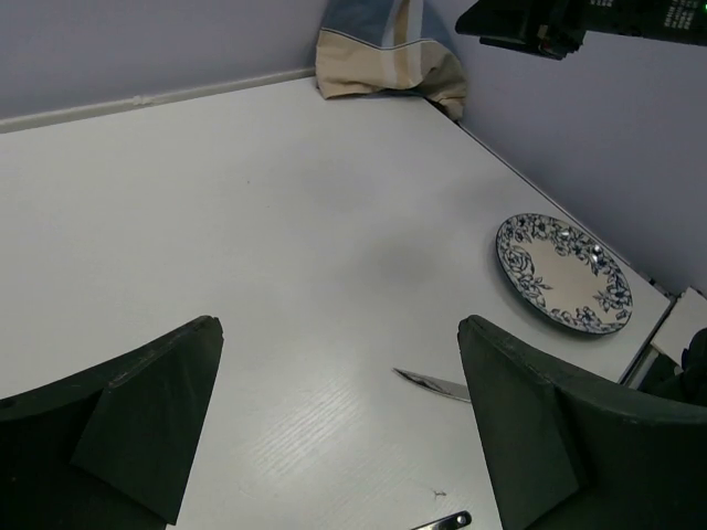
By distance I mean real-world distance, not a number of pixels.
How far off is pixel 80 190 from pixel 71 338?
190 mm

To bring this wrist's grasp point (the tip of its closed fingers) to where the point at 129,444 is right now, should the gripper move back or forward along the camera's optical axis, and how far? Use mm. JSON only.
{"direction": "back", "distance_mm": 61}

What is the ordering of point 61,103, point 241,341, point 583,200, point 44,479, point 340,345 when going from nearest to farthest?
point 44,479 → point 241,341 → point 340,345 → point 61,103 → point 583,200

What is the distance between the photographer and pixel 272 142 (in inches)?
24.97

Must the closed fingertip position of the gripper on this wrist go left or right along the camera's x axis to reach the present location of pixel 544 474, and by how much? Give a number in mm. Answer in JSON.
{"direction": "right", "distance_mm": 42}

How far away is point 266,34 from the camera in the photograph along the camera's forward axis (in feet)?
2.29

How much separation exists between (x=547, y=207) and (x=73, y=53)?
729mm

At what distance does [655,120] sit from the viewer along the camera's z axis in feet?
2.12

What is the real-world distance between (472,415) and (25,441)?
449mm

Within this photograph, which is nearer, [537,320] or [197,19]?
[537,320]

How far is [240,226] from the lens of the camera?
51.8 cm

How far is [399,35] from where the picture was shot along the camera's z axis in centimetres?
82.0

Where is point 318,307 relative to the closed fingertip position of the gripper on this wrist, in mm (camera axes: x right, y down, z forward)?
(-36, 24, 333)

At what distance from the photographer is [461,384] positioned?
47.4 cm

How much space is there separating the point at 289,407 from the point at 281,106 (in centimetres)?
49.7

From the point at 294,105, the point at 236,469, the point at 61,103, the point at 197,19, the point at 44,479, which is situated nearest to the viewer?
the point at 44,479

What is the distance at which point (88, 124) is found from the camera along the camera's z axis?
560 millimetres

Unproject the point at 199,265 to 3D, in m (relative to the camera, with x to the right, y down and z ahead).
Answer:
(-0.171, -0.006, 0.469)

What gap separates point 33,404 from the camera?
0.07 metres

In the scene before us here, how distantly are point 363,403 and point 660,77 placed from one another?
631mm

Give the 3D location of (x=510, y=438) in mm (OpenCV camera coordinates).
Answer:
(36, 39, 100)

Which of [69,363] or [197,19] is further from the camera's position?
[197,19]

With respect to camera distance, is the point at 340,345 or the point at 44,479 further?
the point at 340,345

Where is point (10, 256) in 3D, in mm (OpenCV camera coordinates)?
(-336, -14, 415)

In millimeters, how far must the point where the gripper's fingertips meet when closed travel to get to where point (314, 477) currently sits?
282

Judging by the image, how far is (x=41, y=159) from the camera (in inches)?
19.68

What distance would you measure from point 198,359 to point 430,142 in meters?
0.70
